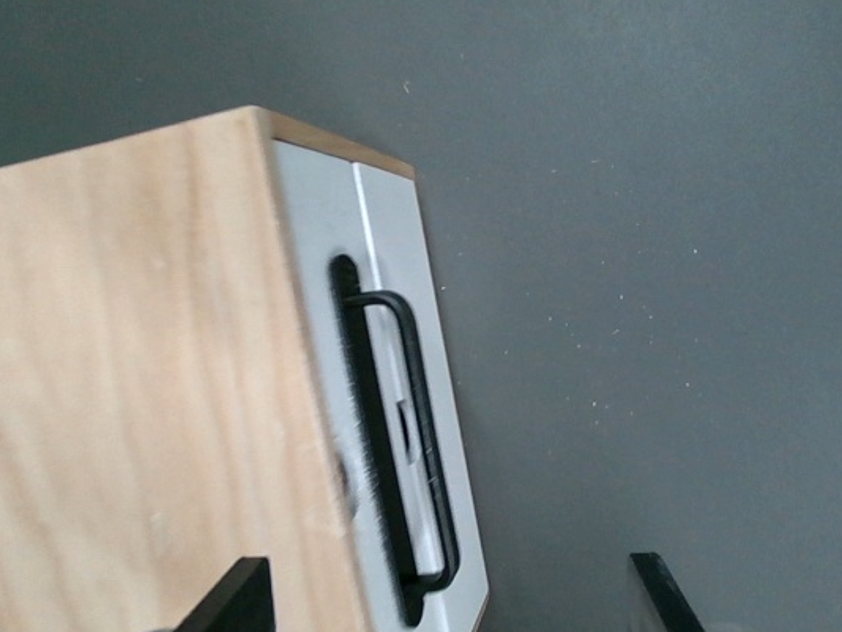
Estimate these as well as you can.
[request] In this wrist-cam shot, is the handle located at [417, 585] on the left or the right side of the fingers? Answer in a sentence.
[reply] From the hand's current position, the handle located at [417, 585] is to the left.
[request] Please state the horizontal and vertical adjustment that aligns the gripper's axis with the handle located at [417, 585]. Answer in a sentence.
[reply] The in-plane displacement from the gripper axis to the handle located at [417, 585] amounts to 3.1 cm to the left and 7.5 cm down.
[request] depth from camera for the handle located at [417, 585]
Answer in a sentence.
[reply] The camera's distance to the handle located at [417, 585] comes out to 33.8 cm.
